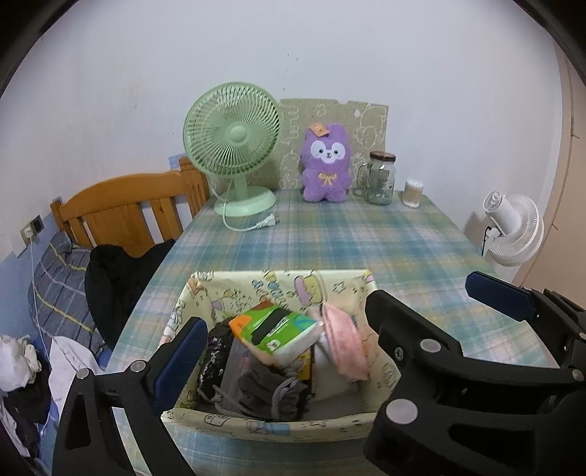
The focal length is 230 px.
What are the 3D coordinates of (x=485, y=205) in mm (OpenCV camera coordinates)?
(661, -176, 563)

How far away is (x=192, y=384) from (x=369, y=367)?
171mm

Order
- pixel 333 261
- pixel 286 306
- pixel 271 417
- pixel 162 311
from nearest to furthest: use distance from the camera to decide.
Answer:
pixel 271 417 < pixel 286 306 < pixel 162 311 < pixel 333 261

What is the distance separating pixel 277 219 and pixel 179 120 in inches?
17.66

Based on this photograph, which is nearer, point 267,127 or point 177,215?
point 267,127

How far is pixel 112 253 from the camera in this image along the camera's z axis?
60.8 cm

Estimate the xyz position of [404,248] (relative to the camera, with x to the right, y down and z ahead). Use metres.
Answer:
(0.221, -0.015, 0.418)

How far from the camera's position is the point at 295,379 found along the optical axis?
0.161 m

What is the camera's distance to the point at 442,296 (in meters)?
0.311

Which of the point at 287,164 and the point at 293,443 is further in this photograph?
the point at 287,164

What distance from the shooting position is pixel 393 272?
366 mm

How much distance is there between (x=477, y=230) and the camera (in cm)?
74.5

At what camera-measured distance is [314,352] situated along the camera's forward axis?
204 mm

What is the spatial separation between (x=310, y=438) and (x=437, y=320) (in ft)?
0.839

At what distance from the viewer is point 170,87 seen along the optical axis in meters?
0.453

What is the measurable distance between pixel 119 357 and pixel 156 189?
1.929 ft

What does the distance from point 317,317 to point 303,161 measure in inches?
18.26

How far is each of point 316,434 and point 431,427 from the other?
113mm

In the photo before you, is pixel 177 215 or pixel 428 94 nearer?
pixel 428 94

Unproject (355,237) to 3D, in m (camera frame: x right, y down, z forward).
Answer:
(0.123, -0.038, 0.452)

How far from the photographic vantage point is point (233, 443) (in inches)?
6.43

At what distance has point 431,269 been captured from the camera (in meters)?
0.365

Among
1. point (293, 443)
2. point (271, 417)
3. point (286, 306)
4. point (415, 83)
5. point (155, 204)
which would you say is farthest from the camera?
point (155, 204)
